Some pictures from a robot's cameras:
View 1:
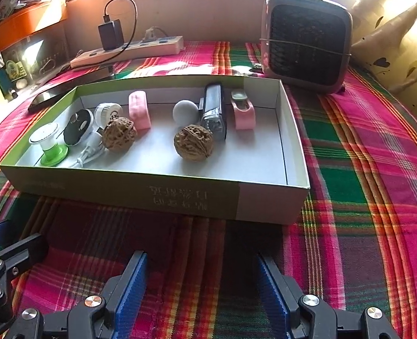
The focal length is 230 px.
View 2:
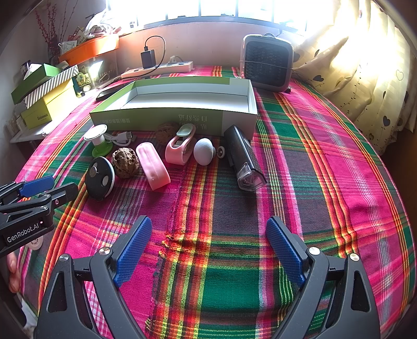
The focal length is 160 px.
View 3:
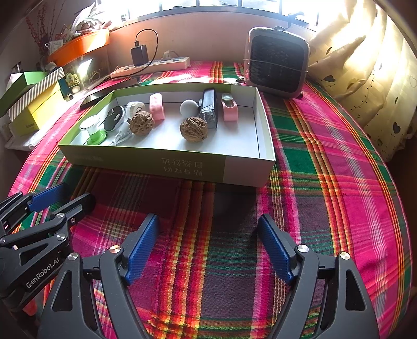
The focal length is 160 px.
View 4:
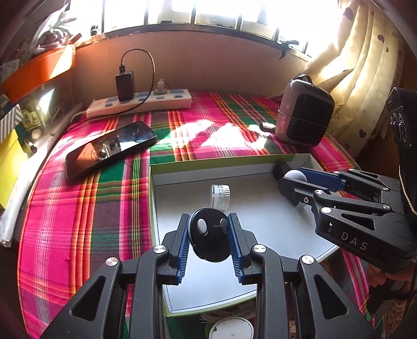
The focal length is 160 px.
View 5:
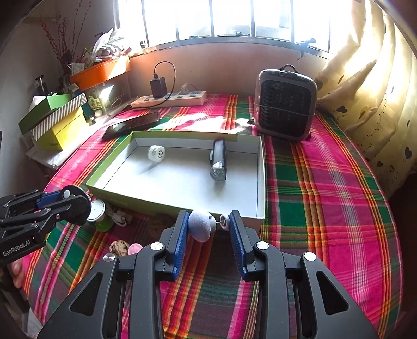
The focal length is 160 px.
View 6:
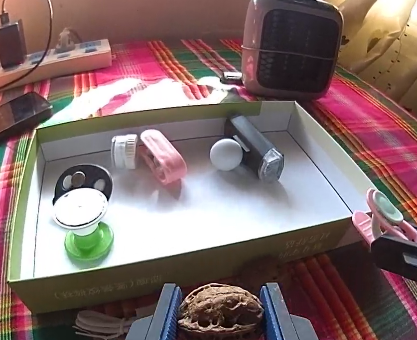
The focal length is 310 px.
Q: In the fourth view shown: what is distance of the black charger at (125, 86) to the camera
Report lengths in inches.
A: 11 in, roughly.
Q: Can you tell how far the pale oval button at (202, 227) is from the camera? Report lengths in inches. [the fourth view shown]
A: I'd estimate 4 in.
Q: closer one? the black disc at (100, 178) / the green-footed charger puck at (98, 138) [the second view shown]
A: It's the black disc.
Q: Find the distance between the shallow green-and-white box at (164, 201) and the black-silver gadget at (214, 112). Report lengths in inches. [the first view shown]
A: Close to 3 in.
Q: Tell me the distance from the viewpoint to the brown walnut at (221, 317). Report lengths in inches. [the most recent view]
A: 4 in.
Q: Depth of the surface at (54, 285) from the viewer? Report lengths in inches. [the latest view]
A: Looks like 5 in.
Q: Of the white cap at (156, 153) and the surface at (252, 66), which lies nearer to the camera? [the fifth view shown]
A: The white cap at (156, 153) is in front.
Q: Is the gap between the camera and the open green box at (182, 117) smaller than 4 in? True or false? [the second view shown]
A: False
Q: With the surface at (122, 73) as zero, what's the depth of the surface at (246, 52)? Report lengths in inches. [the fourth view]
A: I'd say 5 in.
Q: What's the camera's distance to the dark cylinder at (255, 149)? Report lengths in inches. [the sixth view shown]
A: The camera is 9 in from the dark cylinder at (255, 149).
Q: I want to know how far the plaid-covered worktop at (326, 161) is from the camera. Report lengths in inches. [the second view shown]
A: It's about 6 in away.
